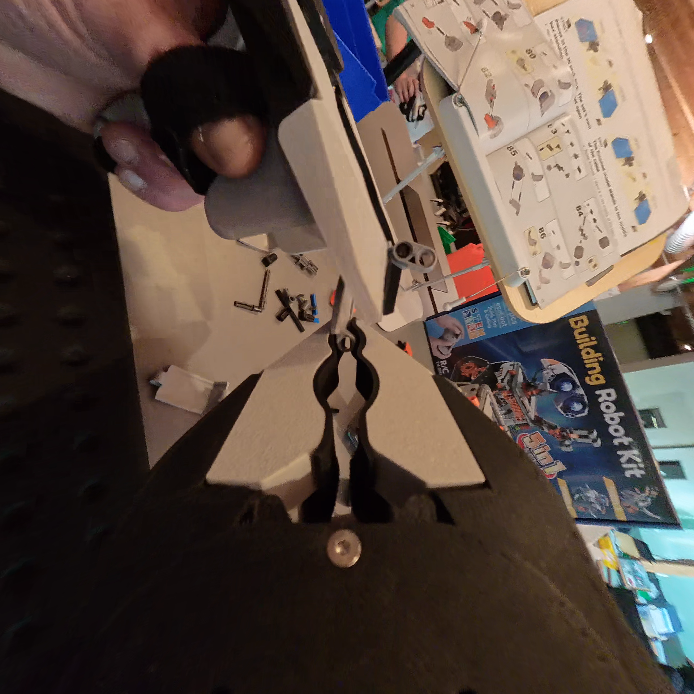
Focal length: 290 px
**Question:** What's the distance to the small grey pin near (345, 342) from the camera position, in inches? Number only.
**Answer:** 4.9

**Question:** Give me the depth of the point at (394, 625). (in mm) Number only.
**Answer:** 41

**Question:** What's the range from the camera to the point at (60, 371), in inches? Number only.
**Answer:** 5.5

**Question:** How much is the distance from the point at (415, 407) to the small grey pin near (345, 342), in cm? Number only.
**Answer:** 5.2

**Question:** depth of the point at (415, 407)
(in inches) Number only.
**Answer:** 3.2

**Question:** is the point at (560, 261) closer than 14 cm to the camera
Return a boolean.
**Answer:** false

